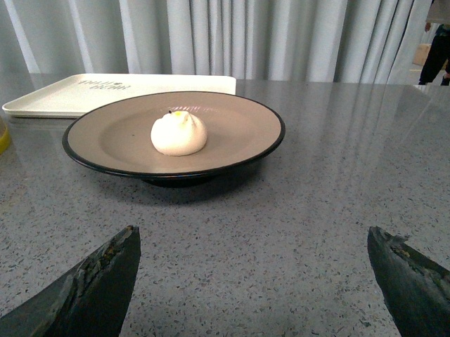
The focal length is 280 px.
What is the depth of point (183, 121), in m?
0.275
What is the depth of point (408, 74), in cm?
65.6
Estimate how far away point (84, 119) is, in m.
0.309
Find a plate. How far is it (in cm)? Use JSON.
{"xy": [108, 140], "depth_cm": 30.2}
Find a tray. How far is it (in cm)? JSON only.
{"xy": [74, 96], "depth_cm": 54.3}
